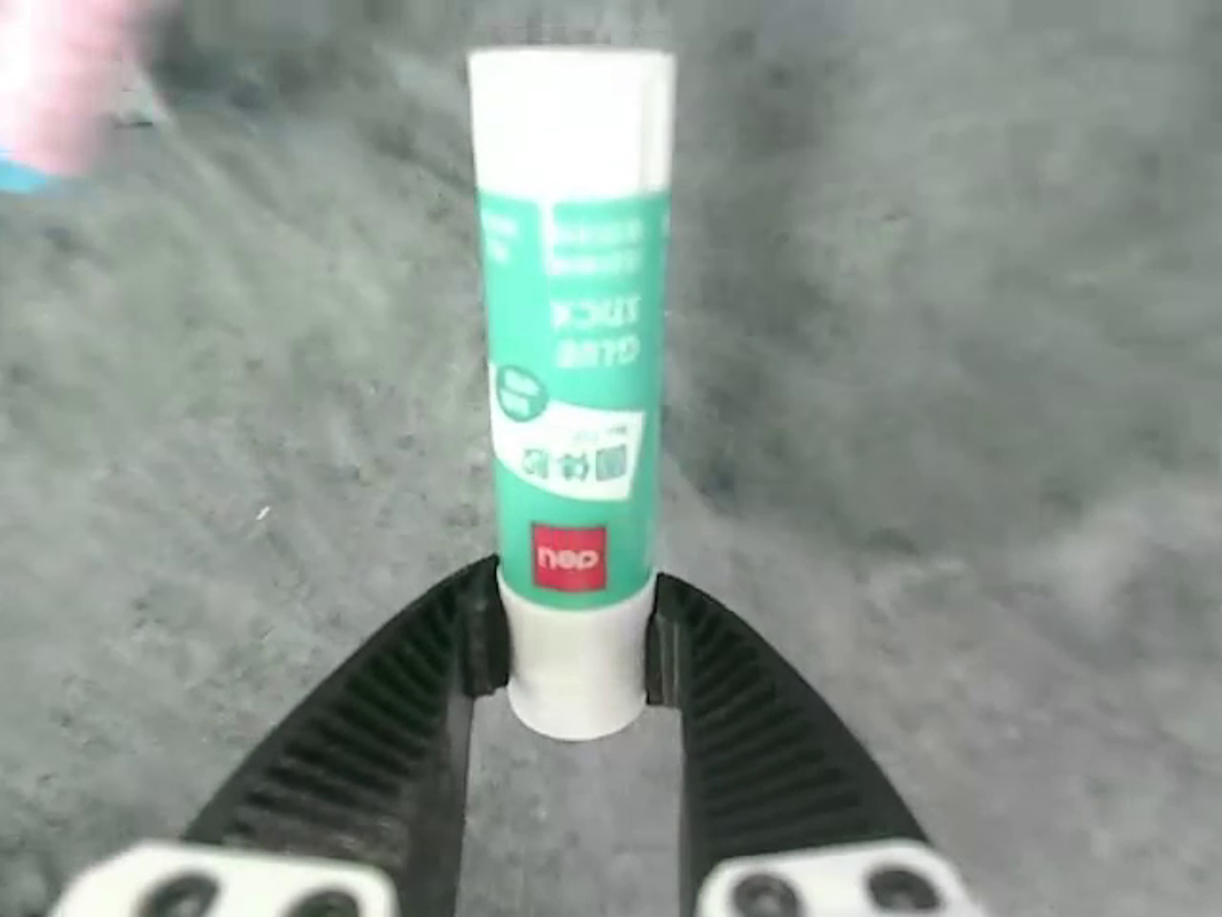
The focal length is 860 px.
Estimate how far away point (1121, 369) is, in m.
0.16
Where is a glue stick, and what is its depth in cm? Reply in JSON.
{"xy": [569, 123], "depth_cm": 8.5}
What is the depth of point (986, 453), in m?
0.16
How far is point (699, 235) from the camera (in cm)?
14.8
